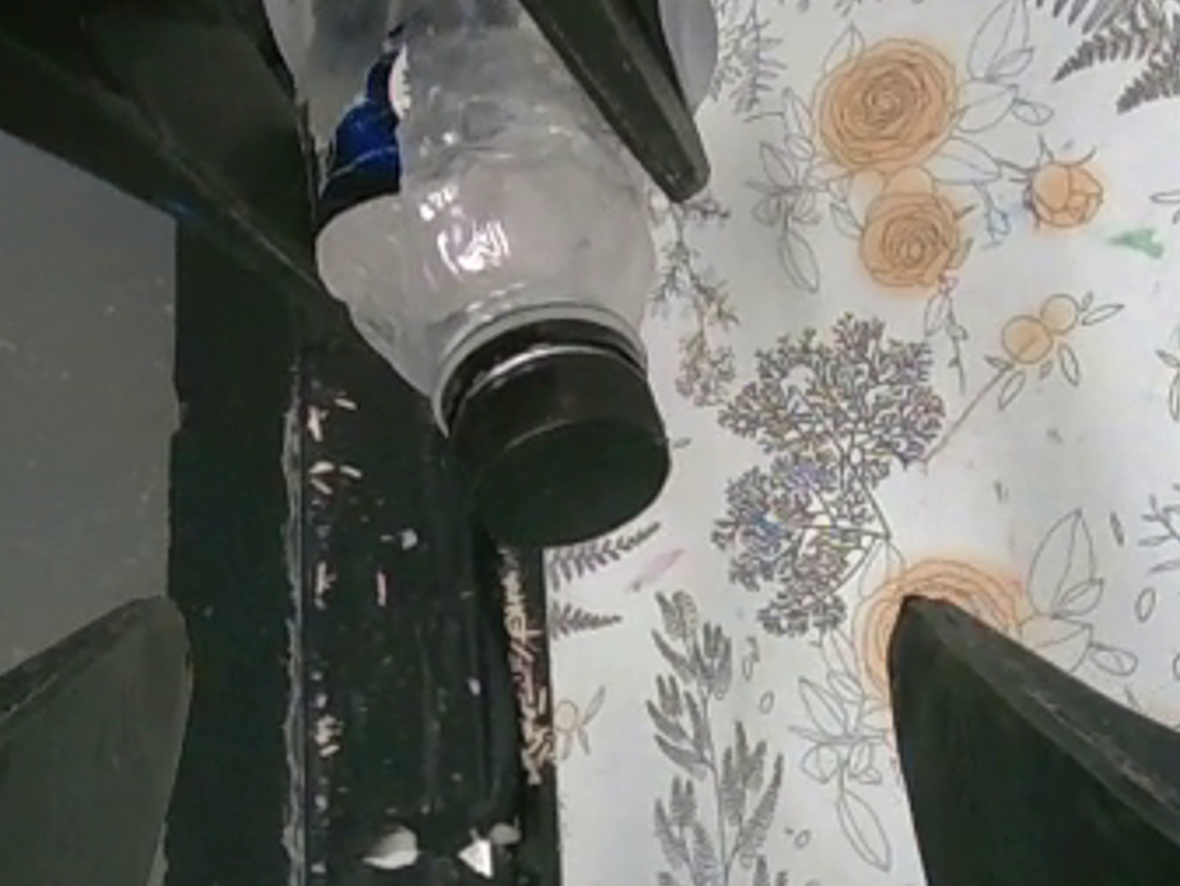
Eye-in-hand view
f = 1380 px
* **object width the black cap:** 2.8 cm
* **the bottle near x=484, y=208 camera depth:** 19.9 cm
